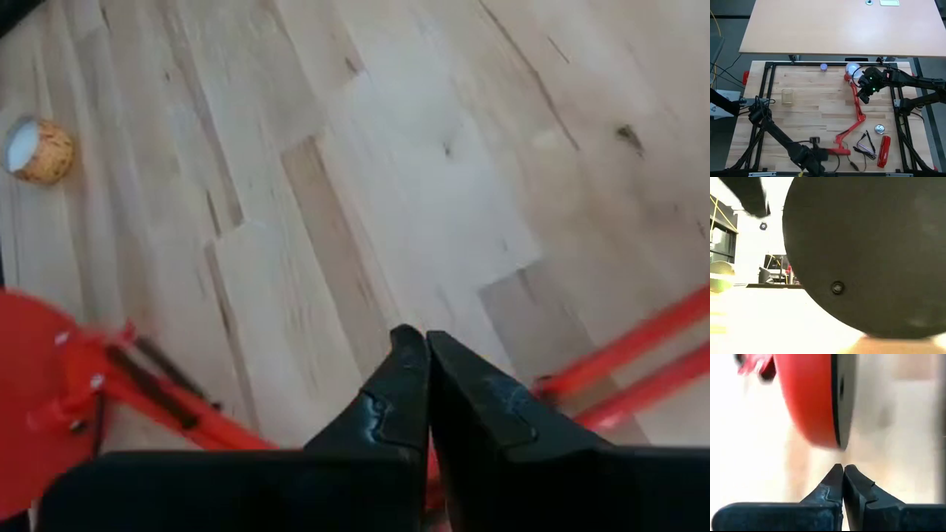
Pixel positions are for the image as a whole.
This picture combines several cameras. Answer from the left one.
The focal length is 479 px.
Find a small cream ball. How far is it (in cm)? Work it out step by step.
Pixel: (39, 150)
Opposite edges: (7, 140), (73, 162)
Size in the image = sqrt((73 - 7)^2 + (162 - 140)^2) = 70 px
Actual size: about 6.1 cm
Depth = focal length * actual size / size in the image = 479 * 6.1 / 70 = 41.7 cm
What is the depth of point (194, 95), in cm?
40.6
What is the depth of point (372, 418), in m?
0.065
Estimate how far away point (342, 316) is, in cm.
31.0
